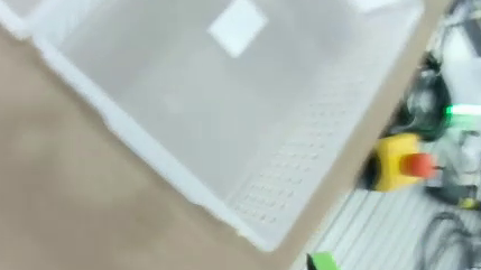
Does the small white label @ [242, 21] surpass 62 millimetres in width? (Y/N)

N.

